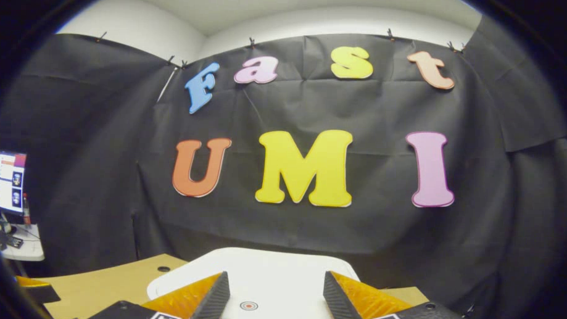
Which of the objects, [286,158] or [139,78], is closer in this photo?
[286,158]

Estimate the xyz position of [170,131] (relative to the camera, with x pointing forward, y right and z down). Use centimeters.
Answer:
(98.8, -64.3, -21.0)

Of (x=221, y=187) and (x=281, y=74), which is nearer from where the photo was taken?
(x=221, y=187)

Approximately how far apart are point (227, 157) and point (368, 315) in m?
0.800

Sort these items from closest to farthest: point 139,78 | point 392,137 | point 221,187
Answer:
point 392,137 → point 221,187 → point 139,78

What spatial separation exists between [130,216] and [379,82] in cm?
148.7

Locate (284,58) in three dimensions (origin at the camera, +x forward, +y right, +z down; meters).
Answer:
(0.910, 0.006, -0.609)

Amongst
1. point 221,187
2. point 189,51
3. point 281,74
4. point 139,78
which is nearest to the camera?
point 221,187

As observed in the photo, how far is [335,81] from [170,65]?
1.247 meters

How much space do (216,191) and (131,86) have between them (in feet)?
3.462

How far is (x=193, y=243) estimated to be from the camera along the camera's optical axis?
0.742m

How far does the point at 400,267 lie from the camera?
50.0cm

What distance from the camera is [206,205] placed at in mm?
770

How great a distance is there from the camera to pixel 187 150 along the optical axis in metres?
0.886

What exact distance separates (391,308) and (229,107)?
3.141ft

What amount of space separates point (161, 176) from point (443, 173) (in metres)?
1.271

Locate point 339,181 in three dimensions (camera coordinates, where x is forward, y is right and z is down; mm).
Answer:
(647, 190, 82)

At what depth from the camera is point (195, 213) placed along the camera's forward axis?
777mm

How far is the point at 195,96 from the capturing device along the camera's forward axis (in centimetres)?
100.8

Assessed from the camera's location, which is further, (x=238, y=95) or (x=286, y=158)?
(x=238, y=95)

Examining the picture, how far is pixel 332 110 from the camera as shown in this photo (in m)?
0.737

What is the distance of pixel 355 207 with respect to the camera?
604mm

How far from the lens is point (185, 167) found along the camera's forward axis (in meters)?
0.860
